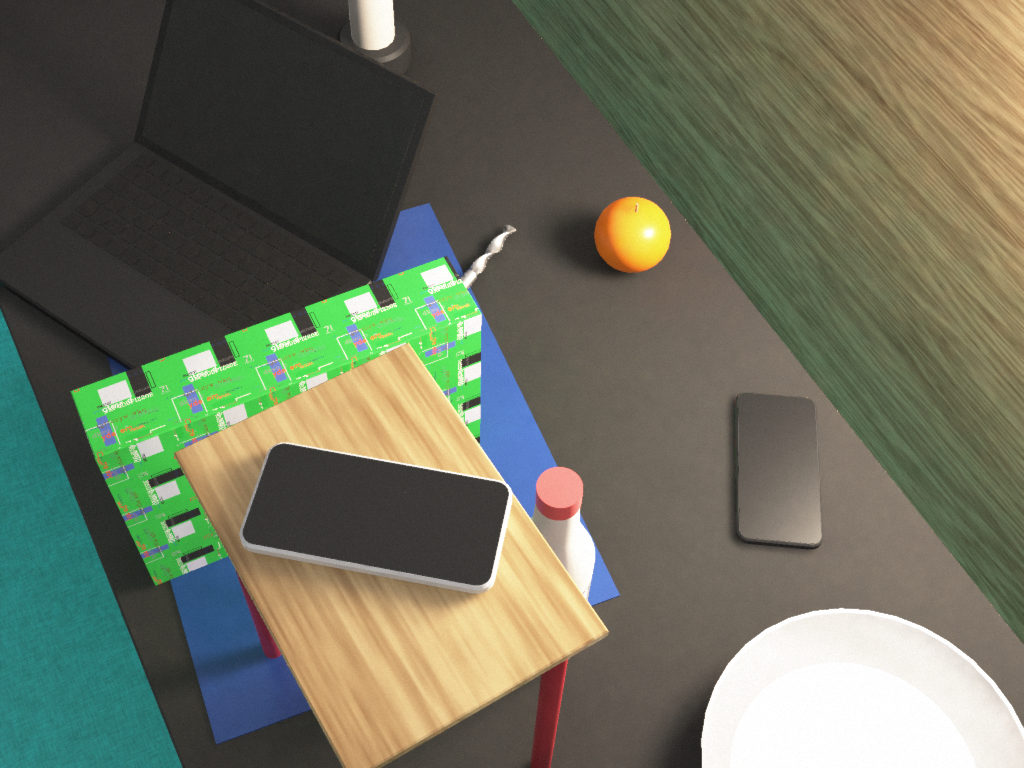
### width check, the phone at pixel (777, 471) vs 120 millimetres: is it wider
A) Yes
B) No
B) No

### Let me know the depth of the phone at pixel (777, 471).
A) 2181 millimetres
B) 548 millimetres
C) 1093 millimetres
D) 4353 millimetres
C) 1093 millimetres

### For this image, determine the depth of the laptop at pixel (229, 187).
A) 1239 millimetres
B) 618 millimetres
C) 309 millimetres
A) 1239 millimetres

